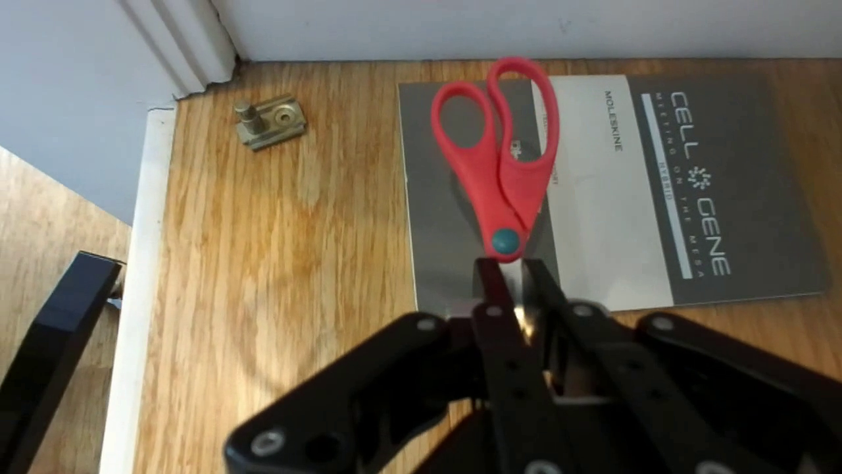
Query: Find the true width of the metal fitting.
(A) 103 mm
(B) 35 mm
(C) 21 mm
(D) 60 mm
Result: (B)
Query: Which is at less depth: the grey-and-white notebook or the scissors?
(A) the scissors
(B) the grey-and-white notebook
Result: (A)
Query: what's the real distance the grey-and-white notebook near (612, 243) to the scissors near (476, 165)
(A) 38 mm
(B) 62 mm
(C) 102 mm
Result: (C)
